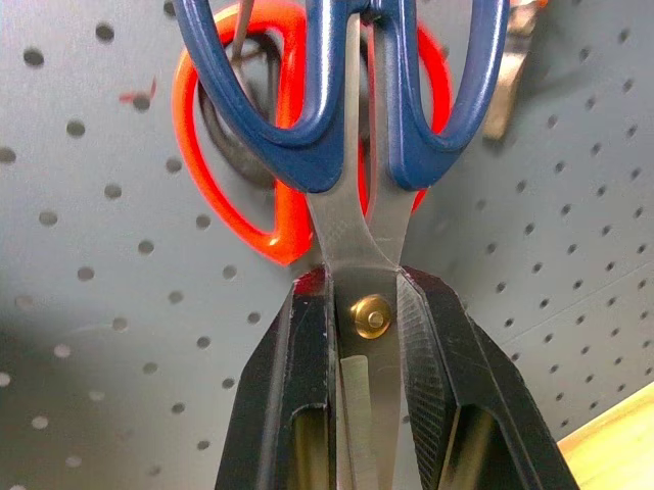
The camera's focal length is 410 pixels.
Q1. Point (550,127) or point (333,160): which one is nearer the camera? Tell me briefly.
A1. Depth-wise, of point (550,127) and point (333,160), the nearer is point (333,160).

Q2. How far off is point (180,351) from whoever took this picture? Tell me briefly.
A2. The distance from the camera to point (180,351) is 19.6 centimetres.

Q3. what depth is the steel scissors at (341,123) at
Tell me briefly.
A3. The camera sees the steel scissors at (341,123) at a depth of 7.9 centimetres.

Q4. Verify: point (148,68) has smaller depth from the camera than point (310,136).
A4. nope

Q5. For this image, is the camera closer to point (530,351) or not, when compared with point (55,199)?
A5. nope

Q6. Find the real distance, not the image one, between the steel scissors at (341,123) and point (310,136). Tell me briefly.
A6. The vector from the steel scissors at (341,123) to point (310,136) has a length of 0.8 centimetres.

